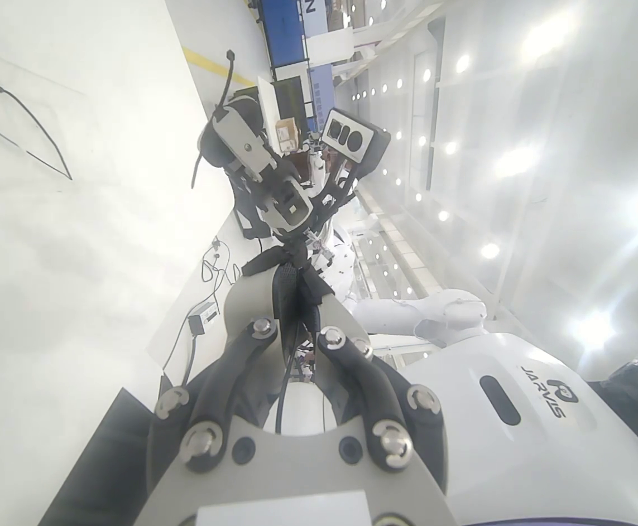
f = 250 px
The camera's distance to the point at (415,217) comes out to 6.2 m.
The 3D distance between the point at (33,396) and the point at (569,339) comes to 5.1 m.
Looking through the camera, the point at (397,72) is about 6.2 m away.
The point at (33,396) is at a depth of 0.2 m.
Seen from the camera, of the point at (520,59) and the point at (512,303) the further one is the point at (512,303).
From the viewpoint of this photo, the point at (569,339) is 3.6 m away.
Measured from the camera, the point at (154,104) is 0.4 m away.
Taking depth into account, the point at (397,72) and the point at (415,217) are 3.4 m apart.
